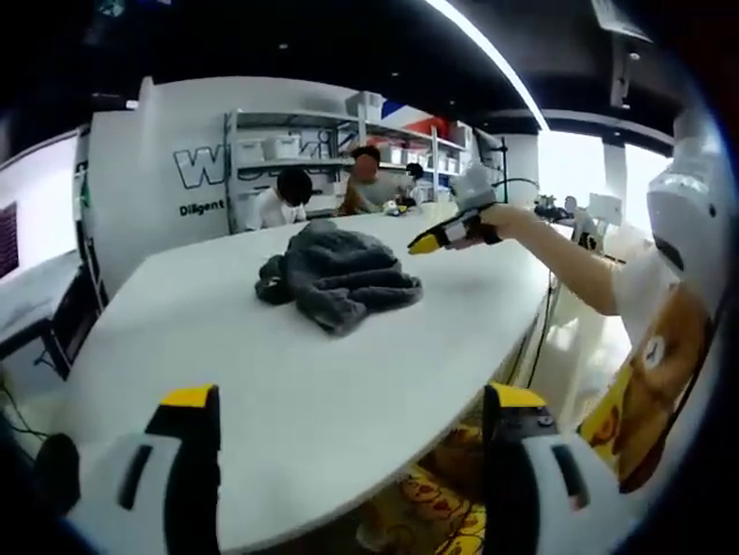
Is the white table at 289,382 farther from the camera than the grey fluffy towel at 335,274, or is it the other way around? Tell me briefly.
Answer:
The grey fluffy towel, it's more distant.
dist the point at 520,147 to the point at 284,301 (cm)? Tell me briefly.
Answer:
About 681.0 cm, straight-line.
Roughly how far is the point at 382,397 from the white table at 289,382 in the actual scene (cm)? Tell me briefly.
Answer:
About 9.0 cm, straight-line.
